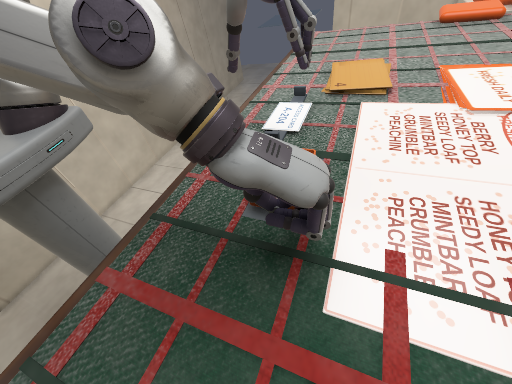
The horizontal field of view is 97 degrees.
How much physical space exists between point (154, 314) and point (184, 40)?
7.530 ft

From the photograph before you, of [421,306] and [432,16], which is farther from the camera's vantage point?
[432,16]

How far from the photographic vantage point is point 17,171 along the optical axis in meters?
0.514

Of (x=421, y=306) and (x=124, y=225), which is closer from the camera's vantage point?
(x=421, y=306)

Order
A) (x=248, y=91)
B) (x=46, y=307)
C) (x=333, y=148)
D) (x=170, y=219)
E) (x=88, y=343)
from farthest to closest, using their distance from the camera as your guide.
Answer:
(x=248, y=91)
(x=46, y=307)
(x=333, y=148)
(x=170, y=219)
(x=88, y=343)

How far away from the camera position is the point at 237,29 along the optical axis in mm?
353

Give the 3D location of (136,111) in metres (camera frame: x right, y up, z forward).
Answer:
(-0.088, 0.059, 0.167)

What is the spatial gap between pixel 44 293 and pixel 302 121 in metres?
1.536

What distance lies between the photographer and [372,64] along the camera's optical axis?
0.681 meters

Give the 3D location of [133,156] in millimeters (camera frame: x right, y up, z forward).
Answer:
(-915, 265, 1694)

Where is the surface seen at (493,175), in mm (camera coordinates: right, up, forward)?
(352, 24, 336)

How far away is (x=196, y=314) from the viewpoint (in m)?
0.264

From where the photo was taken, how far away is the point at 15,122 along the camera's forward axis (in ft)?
1.865

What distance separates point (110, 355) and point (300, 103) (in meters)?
0.605

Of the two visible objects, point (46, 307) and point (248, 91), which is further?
point (248, 91)

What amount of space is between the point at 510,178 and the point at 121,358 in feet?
1.829

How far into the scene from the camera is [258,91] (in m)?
0.723

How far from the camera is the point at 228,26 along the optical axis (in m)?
0.351

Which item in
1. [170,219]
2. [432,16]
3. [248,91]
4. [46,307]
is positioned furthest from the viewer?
[248,91]

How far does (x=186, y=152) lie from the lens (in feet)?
0.619

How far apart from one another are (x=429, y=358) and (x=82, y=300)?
40.0 centimetres

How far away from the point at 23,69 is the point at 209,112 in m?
0.156

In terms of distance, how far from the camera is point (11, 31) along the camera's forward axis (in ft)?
0.584
